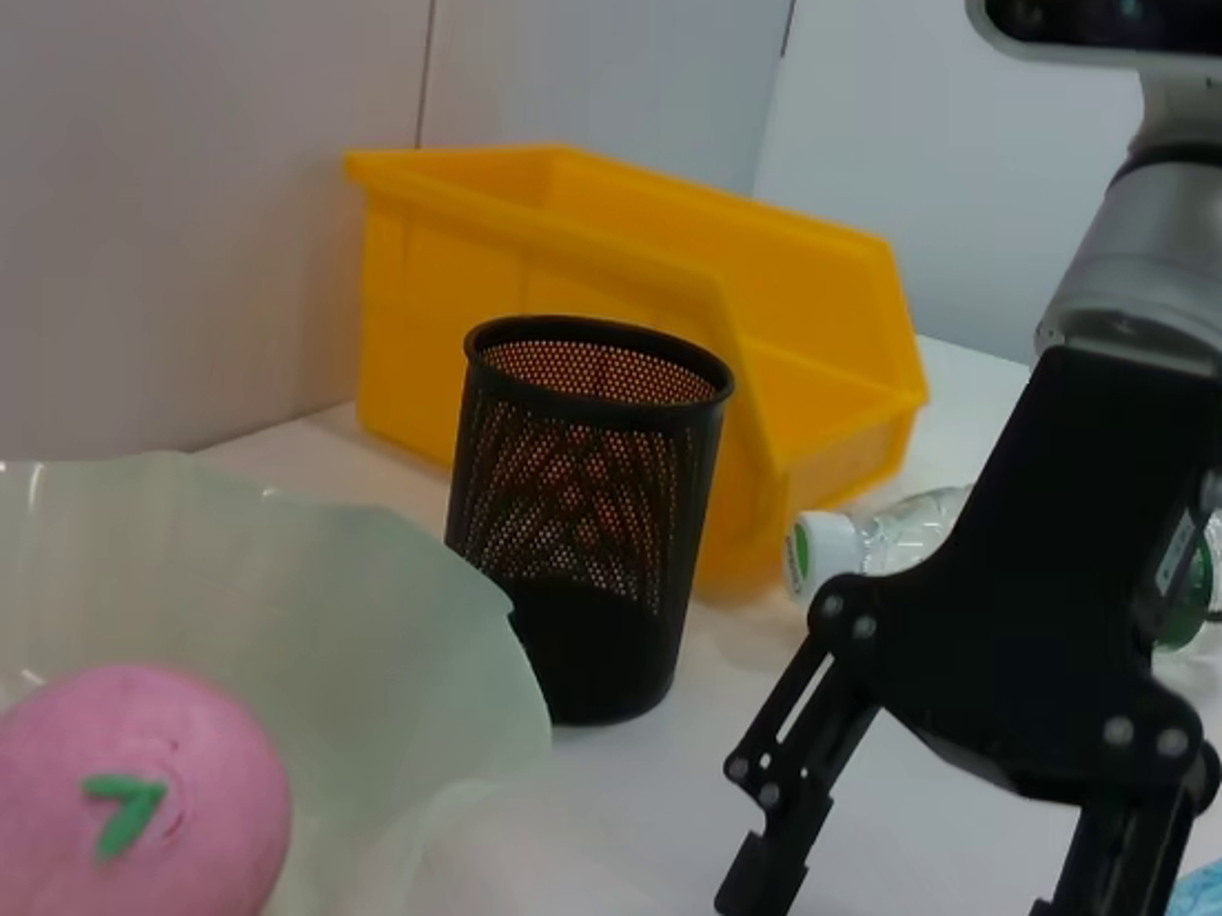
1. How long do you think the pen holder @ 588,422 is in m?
around 0.128m
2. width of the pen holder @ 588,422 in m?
around 0.075m
